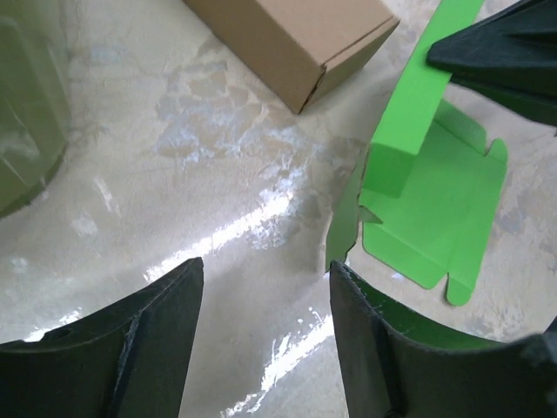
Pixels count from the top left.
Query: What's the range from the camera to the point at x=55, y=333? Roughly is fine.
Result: 7 cm
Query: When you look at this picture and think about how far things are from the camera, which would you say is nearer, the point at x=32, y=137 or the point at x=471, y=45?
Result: The point at x=32, y=137
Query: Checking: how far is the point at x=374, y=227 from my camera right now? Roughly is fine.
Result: 25 cm
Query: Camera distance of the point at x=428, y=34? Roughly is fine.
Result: 19 cm
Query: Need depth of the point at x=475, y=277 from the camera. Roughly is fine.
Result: 26 cm
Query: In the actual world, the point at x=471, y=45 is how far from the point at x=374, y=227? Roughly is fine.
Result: 13 cm
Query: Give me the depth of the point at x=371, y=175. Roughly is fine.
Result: 18 cm
